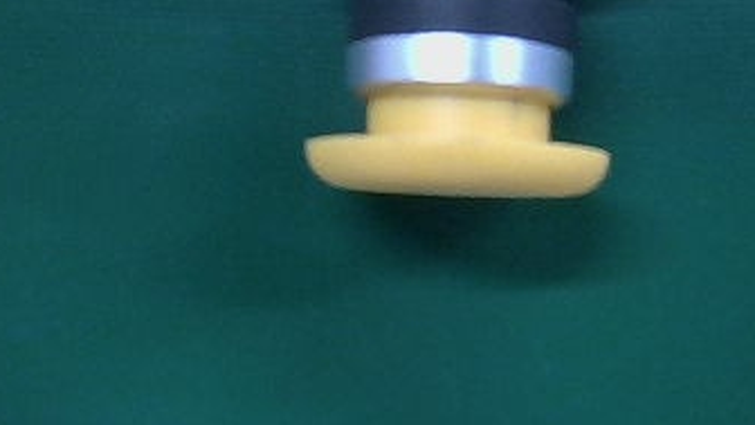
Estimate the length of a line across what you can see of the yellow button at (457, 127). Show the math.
True size ≈ 1.3 cm
Edge pixels: (457, 86), (457, 194)
Size in pixels = 194 − 86 = 108 px
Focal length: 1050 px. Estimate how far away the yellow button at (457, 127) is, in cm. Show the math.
Depth = focal length × true size ÷ size in pixels = 1050 × 1.3 ÷ 108 = 12.6 cm
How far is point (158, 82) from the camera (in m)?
0.146
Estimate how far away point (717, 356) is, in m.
0.157
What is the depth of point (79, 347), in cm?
15.3
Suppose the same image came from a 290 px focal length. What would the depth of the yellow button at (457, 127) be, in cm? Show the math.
Depth = focal length × true size ÷ size in pixels = 290 × 1.3 ÷ 108 = 3.5 cm
